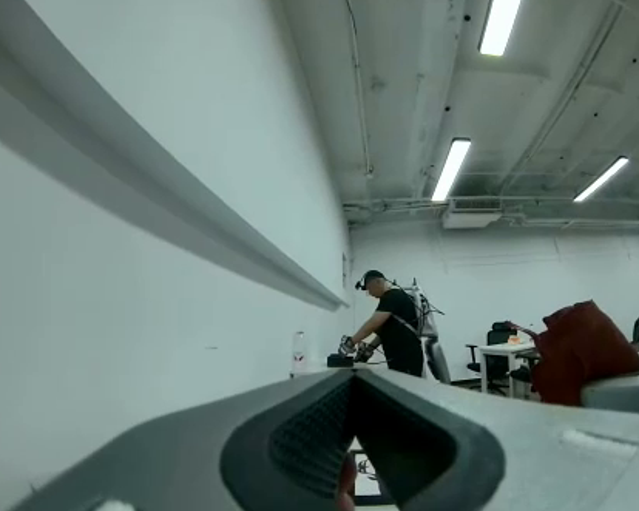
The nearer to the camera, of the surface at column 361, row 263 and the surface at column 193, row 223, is the surface at column 193, row 223.
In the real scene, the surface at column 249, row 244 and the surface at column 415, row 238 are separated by 3.5 meters, point to point.
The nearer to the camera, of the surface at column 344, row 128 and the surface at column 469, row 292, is the surface at column 344, row 128.
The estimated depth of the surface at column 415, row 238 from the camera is 4.0 meters.
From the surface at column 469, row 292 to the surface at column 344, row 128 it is 3.3 meters.
